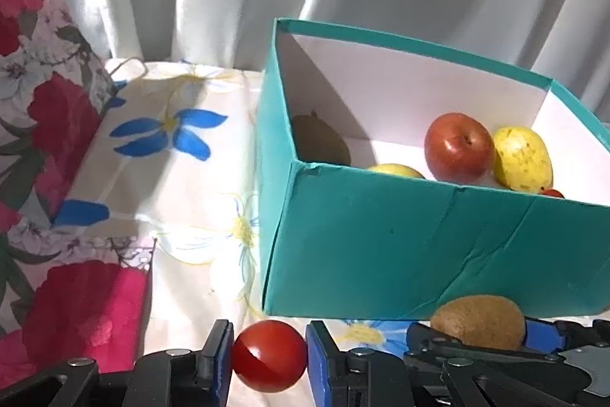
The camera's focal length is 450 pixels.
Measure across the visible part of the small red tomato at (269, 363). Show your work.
Actual size ≈ 2.3 cm
Edges: (269, 319), (269, 393)
Apparent size = 393 − 319 = 74 px
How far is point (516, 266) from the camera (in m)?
0.23
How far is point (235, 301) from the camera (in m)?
0.26
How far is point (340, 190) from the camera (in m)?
0.19
